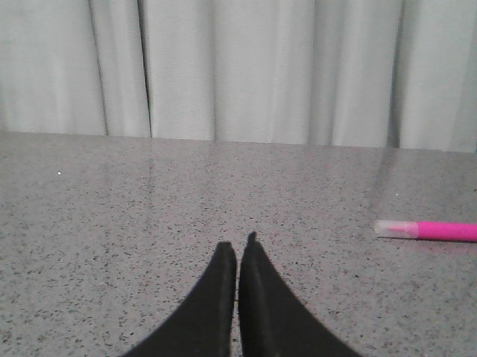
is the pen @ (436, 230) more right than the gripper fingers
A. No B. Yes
B. Yes
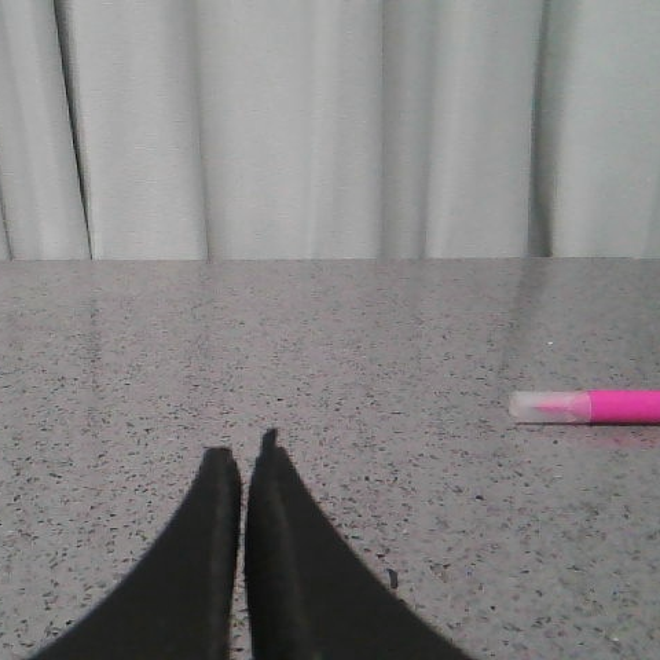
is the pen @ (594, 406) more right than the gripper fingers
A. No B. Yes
B. Yes
